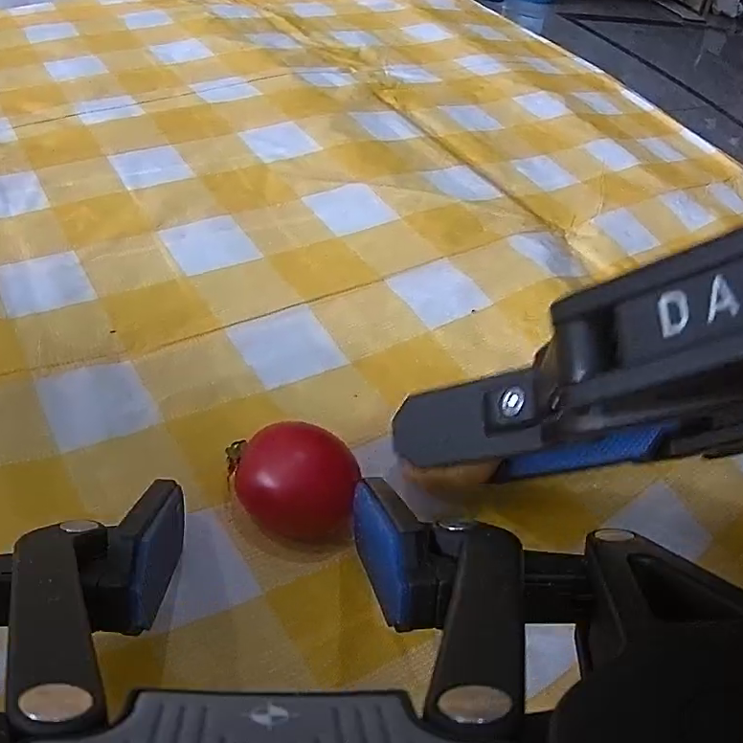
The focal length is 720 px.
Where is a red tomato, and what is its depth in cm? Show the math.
Position in the image: (293, 474)
Edge pixels: (275, 533), (305, 423)
Size in the image = sqrt((305 - 275)**2 + (533 - 423)**2) = 114 px
Physical size ~ 2.8 cm
Distance from the camera = focal length * physical size / size in the image = 720 * 2.8 / 114 = 17.7 cm
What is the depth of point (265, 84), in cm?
36.2
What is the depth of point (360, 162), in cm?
31.3
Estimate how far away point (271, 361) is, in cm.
22.0
